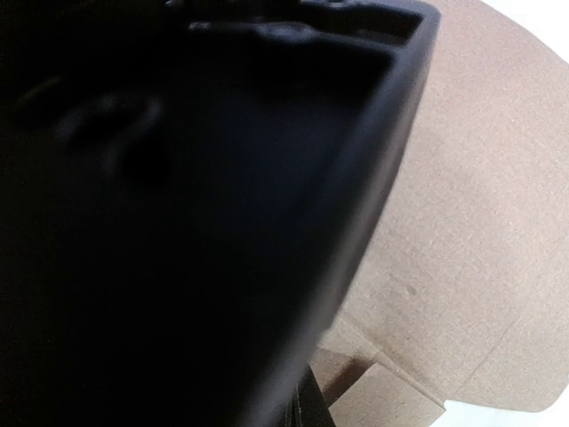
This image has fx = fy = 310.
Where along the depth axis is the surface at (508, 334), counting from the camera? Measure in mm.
89 mm
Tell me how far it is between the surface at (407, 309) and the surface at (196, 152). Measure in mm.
90 mm
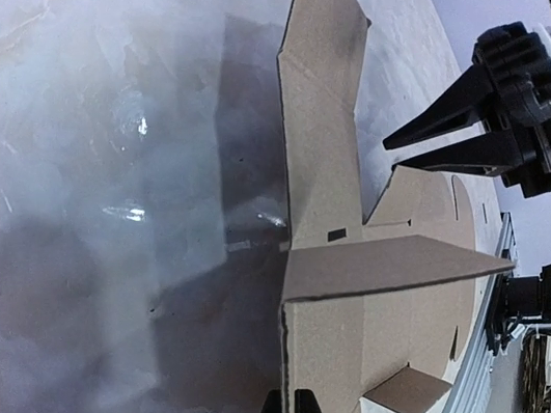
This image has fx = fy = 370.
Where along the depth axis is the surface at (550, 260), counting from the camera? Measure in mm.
613 mm
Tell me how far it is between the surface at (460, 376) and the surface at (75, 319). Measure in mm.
389 mm
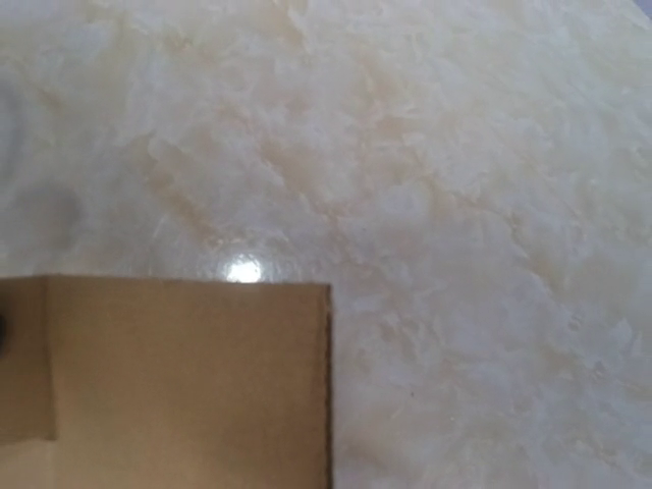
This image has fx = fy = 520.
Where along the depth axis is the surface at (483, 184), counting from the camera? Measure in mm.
267 mm
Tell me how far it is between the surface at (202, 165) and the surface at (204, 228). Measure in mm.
32 mm
